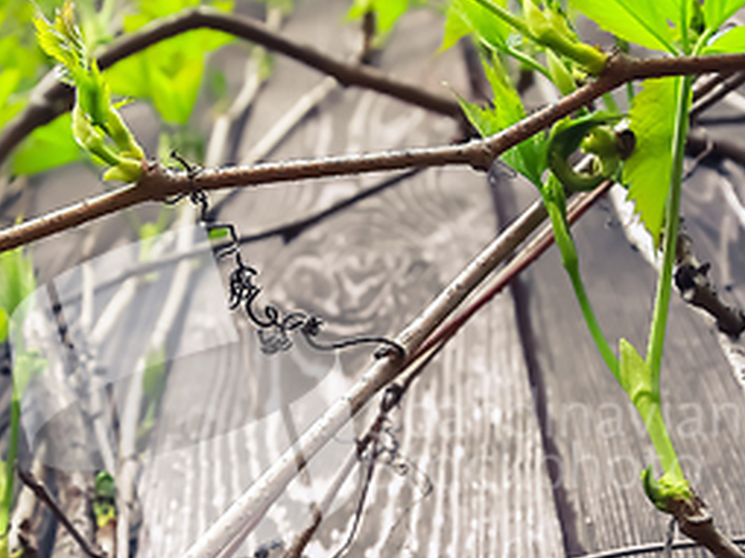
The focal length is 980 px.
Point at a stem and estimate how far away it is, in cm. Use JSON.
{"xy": [579, 281], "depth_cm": 24.6}
